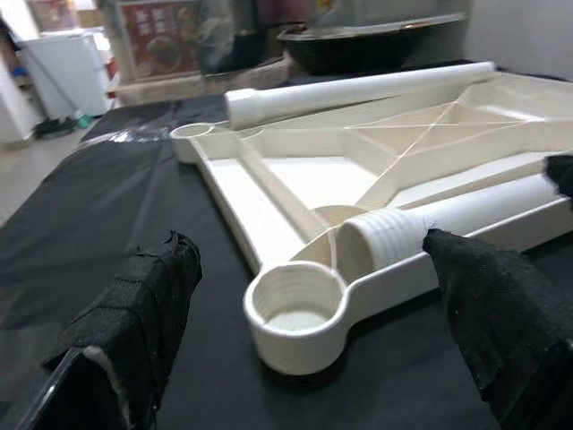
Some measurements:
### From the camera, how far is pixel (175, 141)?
46.6 centimeters

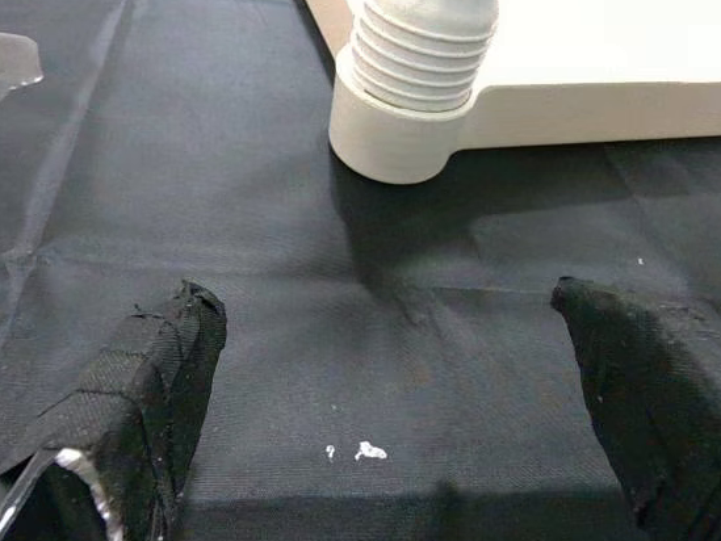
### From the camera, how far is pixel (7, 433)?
12.8 centimeters

